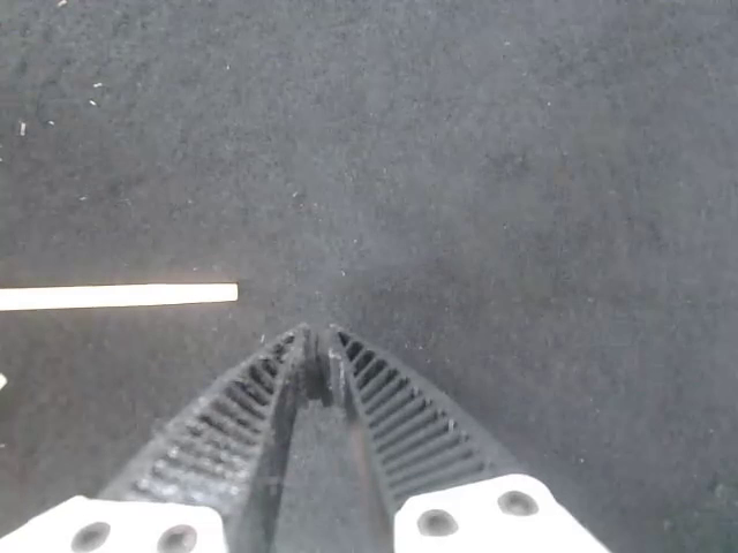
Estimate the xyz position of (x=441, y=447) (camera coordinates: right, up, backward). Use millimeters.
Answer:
(14, -31, -90)

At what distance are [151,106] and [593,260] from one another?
138mm

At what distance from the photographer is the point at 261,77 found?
158 mm

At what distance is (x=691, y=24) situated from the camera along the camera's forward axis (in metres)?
0.158

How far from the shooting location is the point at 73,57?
160 mm

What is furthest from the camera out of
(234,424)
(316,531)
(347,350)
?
(316,531)

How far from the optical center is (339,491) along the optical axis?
0.144m

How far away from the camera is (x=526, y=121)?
15.5 centimetres

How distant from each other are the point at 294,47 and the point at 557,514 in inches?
5.54

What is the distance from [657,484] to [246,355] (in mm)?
119

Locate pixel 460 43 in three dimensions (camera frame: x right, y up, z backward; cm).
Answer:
(3.0, 6.8, -15.9)

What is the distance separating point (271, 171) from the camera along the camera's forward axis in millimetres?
155

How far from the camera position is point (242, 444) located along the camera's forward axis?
9.1 cm

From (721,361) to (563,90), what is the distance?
89mm

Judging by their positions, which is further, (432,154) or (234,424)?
(432,154)

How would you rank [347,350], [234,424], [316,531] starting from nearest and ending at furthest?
[234,424] < [347,350] < [316,531]

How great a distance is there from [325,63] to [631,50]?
0.092 metres

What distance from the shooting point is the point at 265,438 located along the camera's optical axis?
0.091 m

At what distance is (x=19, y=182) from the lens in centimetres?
15.6

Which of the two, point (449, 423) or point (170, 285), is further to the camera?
point (170, 285)

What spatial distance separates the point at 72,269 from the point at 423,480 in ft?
0.396

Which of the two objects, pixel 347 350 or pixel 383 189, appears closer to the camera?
pixel 347 350

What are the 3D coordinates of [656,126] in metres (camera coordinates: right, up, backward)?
(0.087, 0.042, -0.155)
